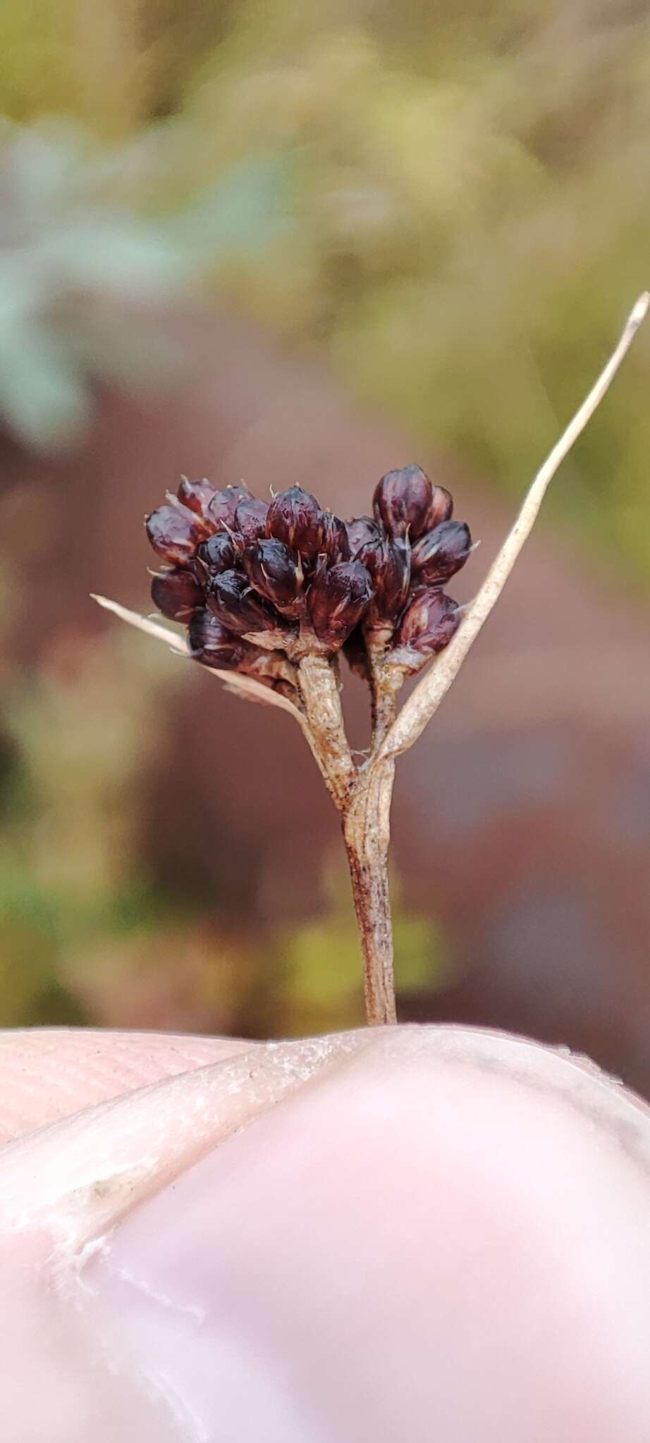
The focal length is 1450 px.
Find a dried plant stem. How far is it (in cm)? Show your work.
Location: (359, 830)
Opposite edges: (321, 657), (393, 1020)
Apparent span = √((393 - 321)² + (1020 - 657)²) = 370 px
Real span ≈ 1.2 cm
Distance = focal length × real span / apparent span = 1450 × 1.2 / 370 = 4.7 cm
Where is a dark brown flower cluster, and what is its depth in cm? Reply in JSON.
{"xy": [308, 573], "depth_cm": 4.5}
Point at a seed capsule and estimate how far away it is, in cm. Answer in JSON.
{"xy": [338, 600], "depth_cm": 4.4}
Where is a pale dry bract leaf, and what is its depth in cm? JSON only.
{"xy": [184, 649], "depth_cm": 4.9}
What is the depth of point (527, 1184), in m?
0.035
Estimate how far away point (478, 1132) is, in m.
0.036
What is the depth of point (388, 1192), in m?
0.036
